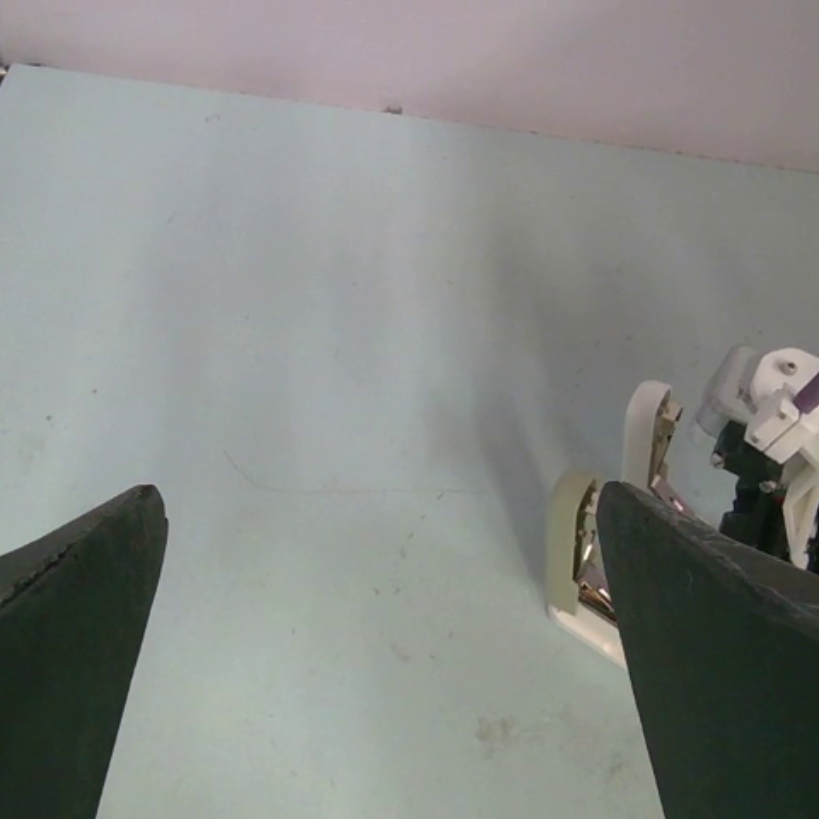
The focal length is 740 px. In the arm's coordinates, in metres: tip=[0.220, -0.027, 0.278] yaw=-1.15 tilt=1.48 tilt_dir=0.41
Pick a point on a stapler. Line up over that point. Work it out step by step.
Stapler: at (577, 555)
Going straight down, the gripper lands at: (310, 745)
Offset right in the image ~ 0.129 m
Offset up in the image ~ 0.082 m
Image right, in the arm's axes = (cos(yaw), sin(yaw)) = (cos(-1.15), sin(-1.15)) = (0.408, -0.913)
Image up, in the arm's axes = (-sin(yaw), cos(yaw)) = (0.913, 0.408)
Move = offset right * image right + offset up * image up = 0.129 * (0.408, -0.913) + 0.082 * (0.913, 0.408) = (0.127, -0.084) m
Target = tip + move = (0.220, -0.027) + (0.127, -0.084) = (0.347, -0.111) m
Distance to move = sqrt(0.127**2 + (-0.084)**2) = 0.152 m
Lined up to begin with (within 0.02 m)? 0.152 >= 0.02, so no
